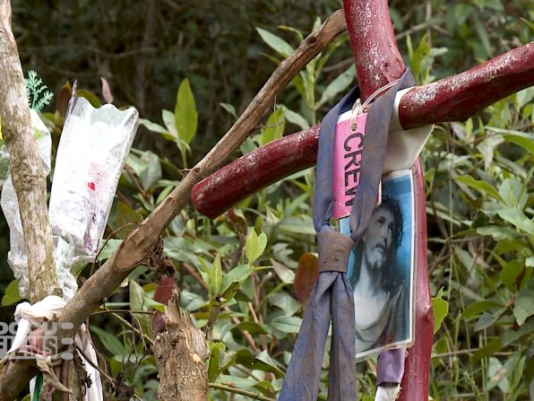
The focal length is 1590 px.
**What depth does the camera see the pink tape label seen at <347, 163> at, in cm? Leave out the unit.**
187.0

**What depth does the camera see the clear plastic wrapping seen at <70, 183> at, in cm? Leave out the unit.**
207.8

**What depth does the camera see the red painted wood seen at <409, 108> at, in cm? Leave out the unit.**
182.9

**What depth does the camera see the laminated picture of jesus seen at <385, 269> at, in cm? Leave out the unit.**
184.1

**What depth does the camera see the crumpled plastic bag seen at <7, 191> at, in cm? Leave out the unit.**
212.9

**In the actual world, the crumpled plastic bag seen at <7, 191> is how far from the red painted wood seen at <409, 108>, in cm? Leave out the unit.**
60.8

